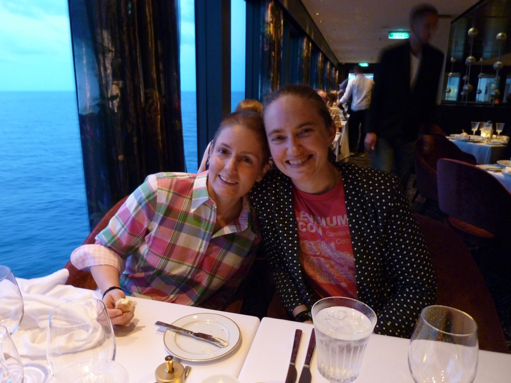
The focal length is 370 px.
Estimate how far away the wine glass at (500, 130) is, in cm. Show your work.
Edges: (498, 122), (498, 137)
Actual size ≈ 15.7 cm
Apparent size = 137 - 122 = 15 px
Distance = focal length * actual size / apparent size = 370 * 15.7 / 15 = 387.3 cm
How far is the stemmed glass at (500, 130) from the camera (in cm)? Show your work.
Edges: (498, 122), (498, 137)
Actual size ≈ 15.8 cm
Apparent size = 137 - 122 = 15 px
Distance = focal length * actual size / apparent size = 370 * 15.8 / 15 = 389.7 cm
